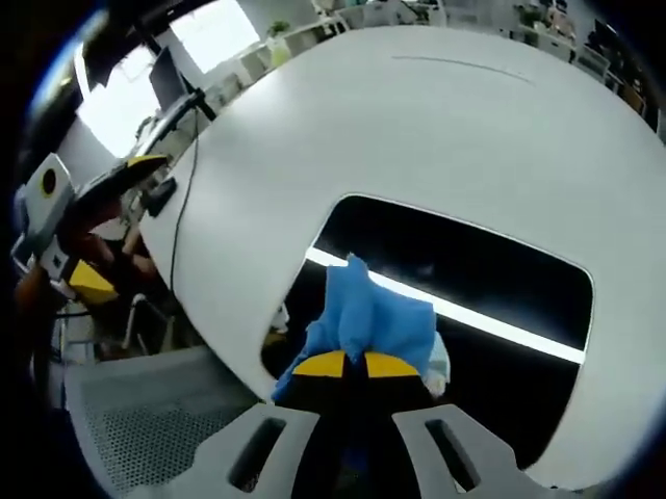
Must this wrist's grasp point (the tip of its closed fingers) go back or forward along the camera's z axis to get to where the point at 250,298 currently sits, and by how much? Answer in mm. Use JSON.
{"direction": "forward", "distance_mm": 48}

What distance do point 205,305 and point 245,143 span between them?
26.0 centimetres

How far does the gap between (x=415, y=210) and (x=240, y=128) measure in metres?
0.382

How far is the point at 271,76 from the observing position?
498mm

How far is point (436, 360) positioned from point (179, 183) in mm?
517

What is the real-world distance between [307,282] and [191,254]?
0.596 feet

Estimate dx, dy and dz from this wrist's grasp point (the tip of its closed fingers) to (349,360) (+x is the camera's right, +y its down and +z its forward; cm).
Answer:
(-0.8, -0.3, -2.9)

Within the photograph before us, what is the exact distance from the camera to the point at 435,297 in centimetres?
12.8

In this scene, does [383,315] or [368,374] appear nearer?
[368,374]

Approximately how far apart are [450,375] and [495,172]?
171 mm

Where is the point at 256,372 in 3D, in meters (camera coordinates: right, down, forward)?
(-0.069, 0.095, 0.147)

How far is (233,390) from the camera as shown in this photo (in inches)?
6.14

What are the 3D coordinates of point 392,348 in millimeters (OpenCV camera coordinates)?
(25, 49, 102)

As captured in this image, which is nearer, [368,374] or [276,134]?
[368,374]

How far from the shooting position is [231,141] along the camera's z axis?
12.97 inches

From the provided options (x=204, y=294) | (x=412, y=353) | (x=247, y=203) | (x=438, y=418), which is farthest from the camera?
(x=247, y=203)

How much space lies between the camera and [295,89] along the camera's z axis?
1.159 feet

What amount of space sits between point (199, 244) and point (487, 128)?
0.369 metres

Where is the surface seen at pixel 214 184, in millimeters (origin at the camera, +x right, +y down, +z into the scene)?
(-194, -105, 280)

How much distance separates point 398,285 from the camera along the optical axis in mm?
139

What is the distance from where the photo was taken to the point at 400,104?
0.746ft

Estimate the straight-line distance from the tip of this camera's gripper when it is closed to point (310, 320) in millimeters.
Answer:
40

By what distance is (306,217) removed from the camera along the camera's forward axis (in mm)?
191

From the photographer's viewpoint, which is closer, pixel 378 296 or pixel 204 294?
pixel 378 296

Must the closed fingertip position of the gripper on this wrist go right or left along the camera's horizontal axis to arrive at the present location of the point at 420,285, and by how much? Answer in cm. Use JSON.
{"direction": "right", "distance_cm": 3.9}

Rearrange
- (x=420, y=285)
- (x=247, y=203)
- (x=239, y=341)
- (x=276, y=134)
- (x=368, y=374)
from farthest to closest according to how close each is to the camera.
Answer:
(x=276, y=134), (x=247, y=203), (x=239, y=341), (x=420, y=285), (x=368, y=374)

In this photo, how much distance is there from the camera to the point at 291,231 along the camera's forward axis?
189 mm
